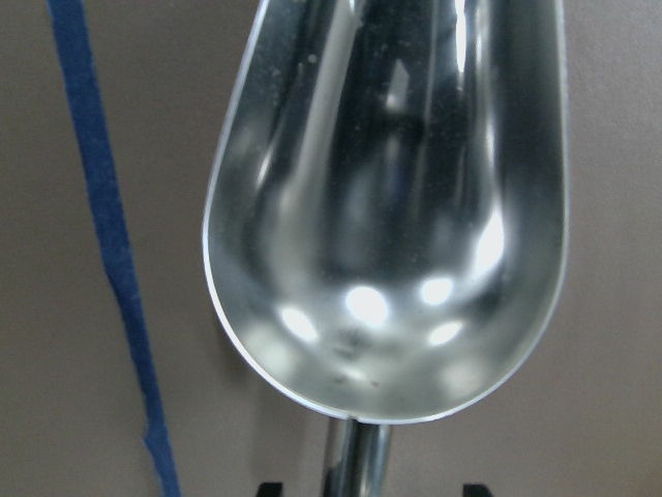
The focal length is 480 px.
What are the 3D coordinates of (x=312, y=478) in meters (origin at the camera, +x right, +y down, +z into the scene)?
(-0.008, 0.093, 0.192)

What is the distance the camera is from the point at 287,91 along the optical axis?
0.149 meters

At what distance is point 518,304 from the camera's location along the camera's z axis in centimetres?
15.7

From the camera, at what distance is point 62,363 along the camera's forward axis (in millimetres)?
166

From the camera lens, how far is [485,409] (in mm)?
196

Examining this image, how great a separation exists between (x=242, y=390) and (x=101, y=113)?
0.349ft

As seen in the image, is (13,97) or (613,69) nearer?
(13,97)

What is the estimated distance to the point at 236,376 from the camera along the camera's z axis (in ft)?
0.579

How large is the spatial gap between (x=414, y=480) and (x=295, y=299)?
105 mm

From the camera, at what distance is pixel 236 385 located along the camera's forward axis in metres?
0.177

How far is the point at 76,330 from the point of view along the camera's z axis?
0.537 ft

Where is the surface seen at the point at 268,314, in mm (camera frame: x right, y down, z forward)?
(-20, 21, 148)

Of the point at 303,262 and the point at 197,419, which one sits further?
the point at 197,419

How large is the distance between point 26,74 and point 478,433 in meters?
0.207

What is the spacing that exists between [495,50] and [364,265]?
0.082 metres

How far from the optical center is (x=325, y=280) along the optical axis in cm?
15.4

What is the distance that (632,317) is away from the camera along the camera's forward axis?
0.642 feet

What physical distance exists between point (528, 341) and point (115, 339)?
138 millimetres

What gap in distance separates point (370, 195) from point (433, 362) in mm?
57

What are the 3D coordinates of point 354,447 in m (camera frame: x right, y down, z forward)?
(0.008, 0.076, 0.182)

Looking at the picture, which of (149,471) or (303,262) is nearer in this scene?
(303,262)
